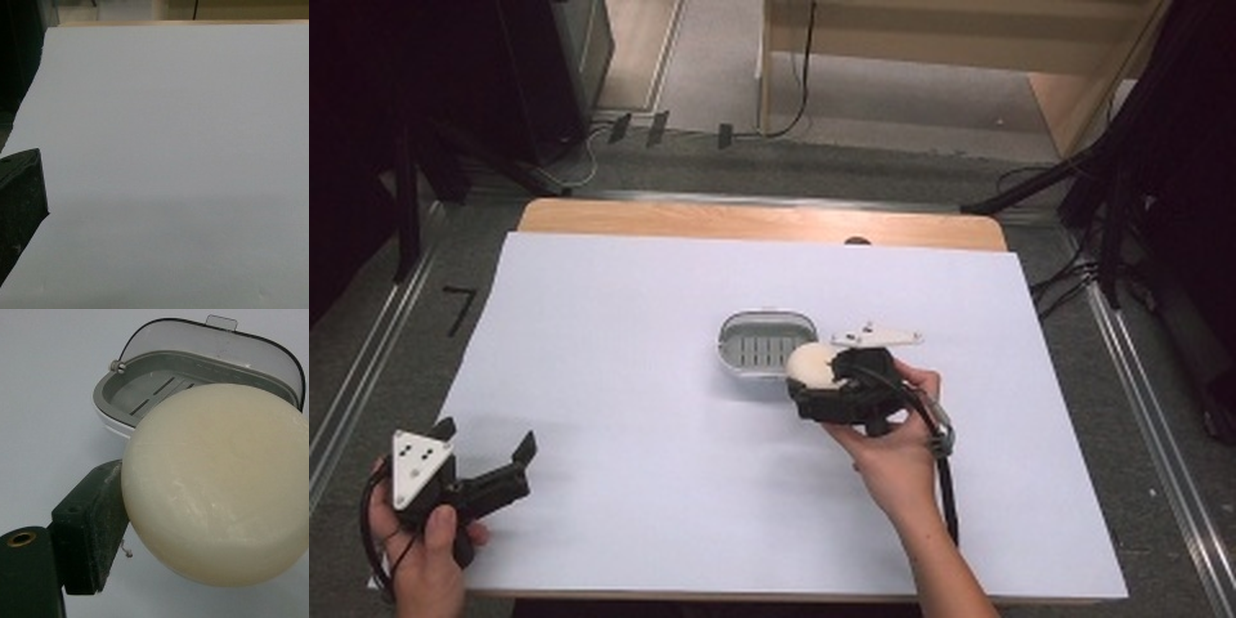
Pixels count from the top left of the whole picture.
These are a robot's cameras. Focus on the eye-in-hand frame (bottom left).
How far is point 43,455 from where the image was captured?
243mm

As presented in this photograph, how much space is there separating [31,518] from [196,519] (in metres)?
0.176

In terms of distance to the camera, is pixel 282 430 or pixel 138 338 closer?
pixel 282 430

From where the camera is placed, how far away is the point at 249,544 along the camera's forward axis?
0.216ft

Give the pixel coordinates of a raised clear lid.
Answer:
(216, 349)

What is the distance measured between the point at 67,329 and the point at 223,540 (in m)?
0.329

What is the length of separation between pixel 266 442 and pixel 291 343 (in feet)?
0.650

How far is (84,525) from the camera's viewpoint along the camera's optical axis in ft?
0.220

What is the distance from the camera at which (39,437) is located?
25.4cm

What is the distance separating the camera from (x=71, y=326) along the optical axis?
0.327 m

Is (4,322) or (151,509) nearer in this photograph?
(151,509)

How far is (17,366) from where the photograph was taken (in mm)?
315

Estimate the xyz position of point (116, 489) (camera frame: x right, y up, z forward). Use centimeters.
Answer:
(-1.1, -0.8, 8.6)

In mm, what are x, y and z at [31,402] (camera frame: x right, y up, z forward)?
(-112, 57, 280)

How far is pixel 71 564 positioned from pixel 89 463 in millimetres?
159

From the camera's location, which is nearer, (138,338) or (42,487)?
(138,338)

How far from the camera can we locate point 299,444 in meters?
0.077

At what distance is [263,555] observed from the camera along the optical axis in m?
0.066
